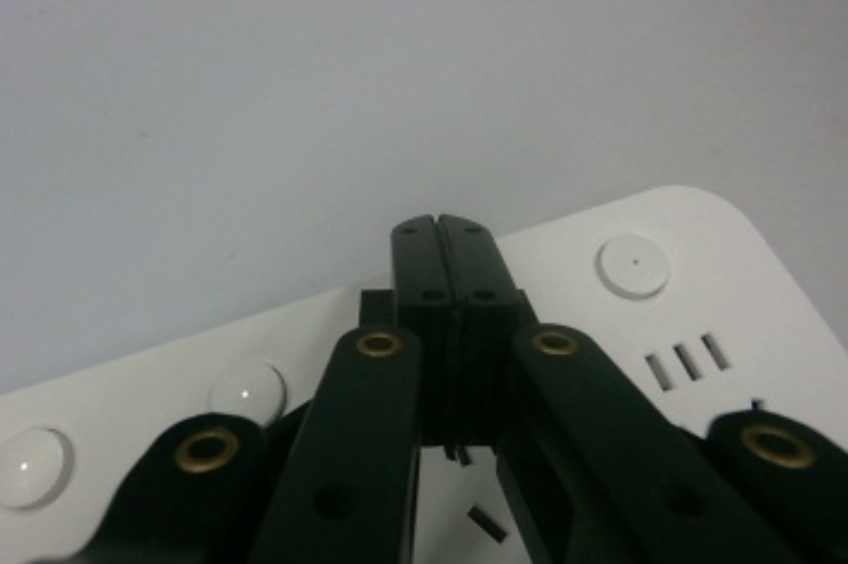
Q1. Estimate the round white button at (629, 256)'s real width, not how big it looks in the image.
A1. 0.6 inches

